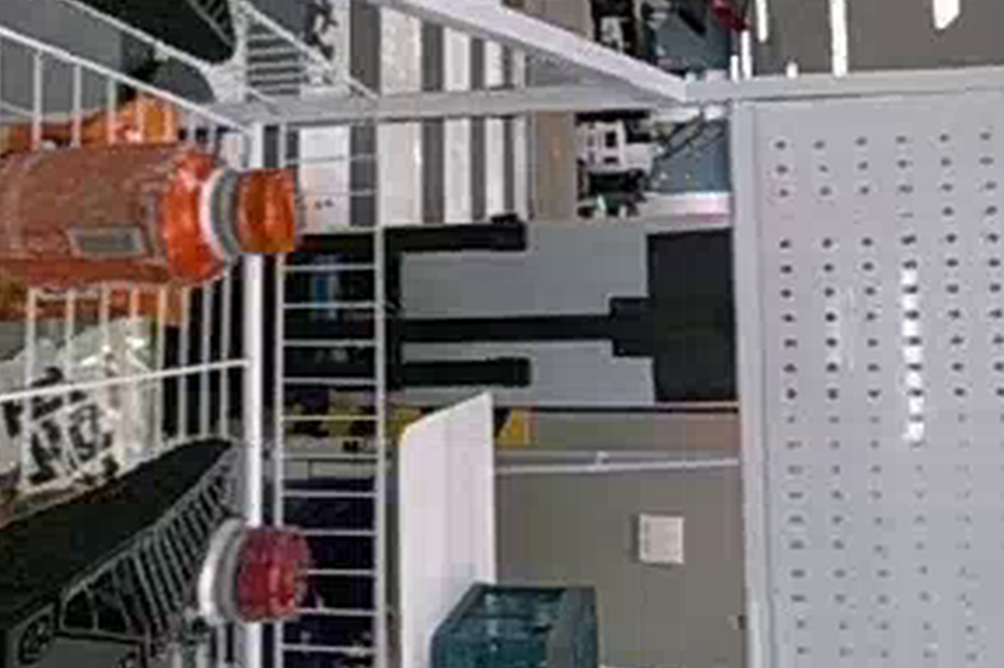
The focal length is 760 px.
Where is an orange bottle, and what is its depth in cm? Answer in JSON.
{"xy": [117, 211], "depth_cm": 31.3}
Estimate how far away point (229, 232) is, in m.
0.322
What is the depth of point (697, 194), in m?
8.259
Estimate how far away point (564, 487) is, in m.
2.120
